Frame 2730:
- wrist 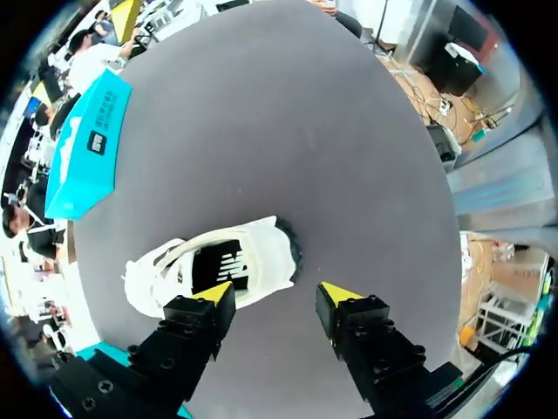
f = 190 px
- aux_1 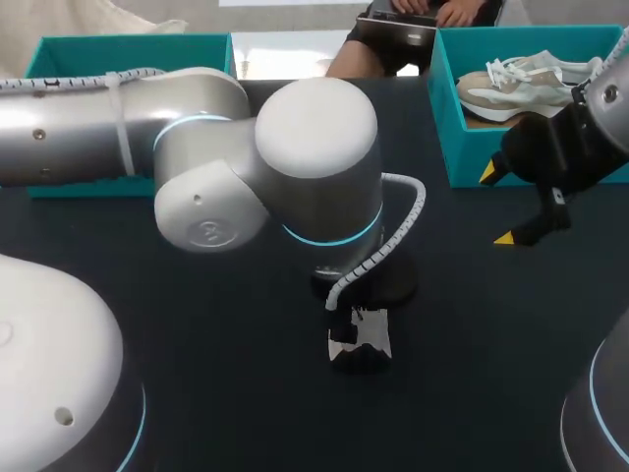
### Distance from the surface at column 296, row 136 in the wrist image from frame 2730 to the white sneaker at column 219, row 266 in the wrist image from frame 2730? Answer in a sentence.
From the white sneaker at column 219, row 266 in the wrist image from frame 2730 to the surface at column 296, row 136 in the wrist image from frame 2730 it is 0.204 meters.

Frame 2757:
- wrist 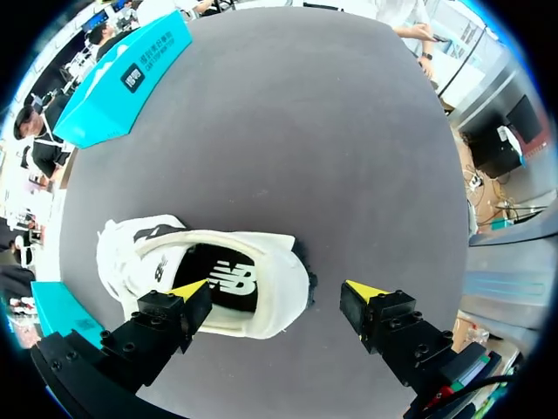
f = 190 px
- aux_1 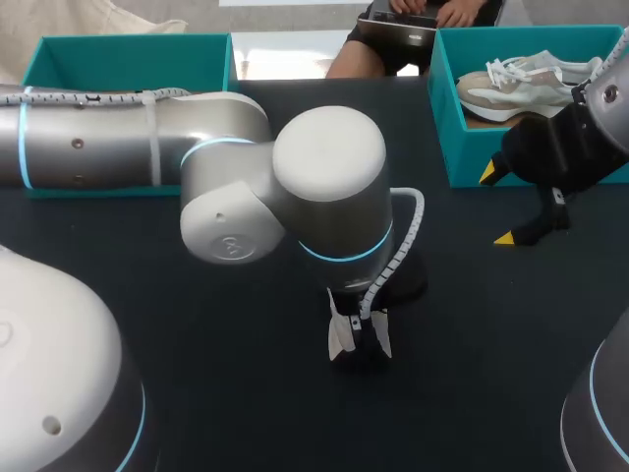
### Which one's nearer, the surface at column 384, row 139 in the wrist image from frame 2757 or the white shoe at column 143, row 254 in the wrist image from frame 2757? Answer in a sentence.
Of the surface at column 384, row 139 in the wrist image from frame 2757 and the white shoe at column 143, row 254 in the wrist image from frame 2757, the lower depth value goes to the white shoe at column 143, row 254 in the wrist image from frame 2757.

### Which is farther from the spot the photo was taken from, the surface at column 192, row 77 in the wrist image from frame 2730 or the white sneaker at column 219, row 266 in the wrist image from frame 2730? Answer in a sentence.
Between the surface at column 192, row 77 in the wrist image from frame 2730 and the white sneaker at column 219, row 266 in the wrist image from frame 2730, the greater distance from the camera belongs to the surface at column 192, row 77 in the wrist image from frame 2730.

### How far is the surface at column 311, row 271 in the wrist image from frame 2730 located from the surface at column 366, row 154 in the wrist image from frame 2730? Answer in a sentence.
The segment joining the surface at column 311, row 271 in the wrist image from frame 2730 and the surface at column 366, row 154 in the wrist image from frame 2730 has a length of 0.180 meters.

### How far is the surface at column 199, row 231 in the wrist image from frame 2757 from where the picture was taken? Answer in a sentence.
The depth of the surface at column 199, row 231 in the wrist image from frame 2757 is 0.126 meters.

